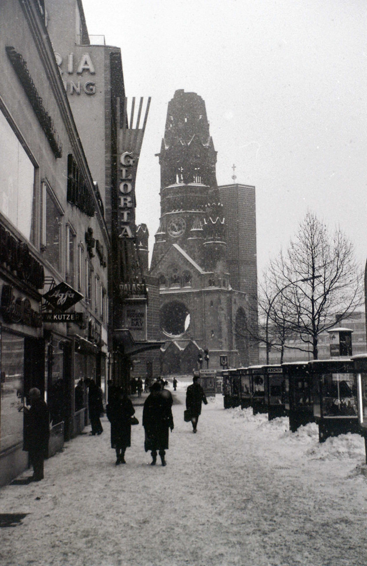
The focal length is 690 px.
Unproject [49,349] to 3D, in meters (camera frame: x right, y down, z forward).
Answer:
(-2.69, 1.34, 13.88)

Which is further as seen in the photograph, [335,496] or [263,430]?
[263,430]

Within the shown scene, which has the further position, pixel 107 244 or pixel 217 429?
pixel 107 244

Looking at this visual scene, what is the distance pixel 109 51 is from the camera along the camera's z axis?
3981 cm

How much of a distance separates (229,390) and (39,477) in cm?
2168

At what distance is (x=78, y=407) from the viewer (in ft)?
62.5

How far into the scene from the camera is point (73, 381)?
57.9ft

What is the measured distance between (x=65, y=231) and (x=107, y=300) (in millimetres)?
18482

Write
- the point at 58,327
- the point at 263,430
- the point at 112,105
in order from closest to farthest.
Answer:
the point at 58,327 < the point at 263,430 < the point at 112,105

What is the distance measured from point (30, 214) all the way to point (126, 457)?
498cm

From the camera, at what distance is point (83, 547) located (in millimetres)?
6207

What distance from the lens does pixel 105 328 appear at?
33.7 m

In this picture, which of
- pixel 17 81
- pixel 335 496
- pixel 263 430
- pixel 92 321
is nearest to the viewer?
pixel 335 496

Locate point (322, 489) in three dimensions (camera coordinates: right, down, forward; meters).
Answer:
(1.80, 2.68, 8.97)

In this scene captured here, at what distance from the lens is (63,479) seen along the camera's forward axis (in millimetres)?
10453

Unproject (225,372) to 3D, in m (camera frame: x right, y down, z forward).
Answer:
(2.15, 4.63, 35.78)

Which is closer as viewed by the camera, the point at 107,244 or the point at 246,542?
the point at 246,542

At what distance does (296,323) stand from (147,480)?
31149mm

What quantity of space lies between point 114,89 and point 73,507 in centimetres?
3951

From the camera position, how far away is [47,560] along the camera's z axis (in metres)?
5.77

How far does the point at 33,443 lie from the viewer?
400 inches

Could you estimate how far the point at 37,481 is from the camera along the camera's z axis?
10273 millimetres

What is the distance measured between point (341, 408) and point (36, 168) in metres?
7.38
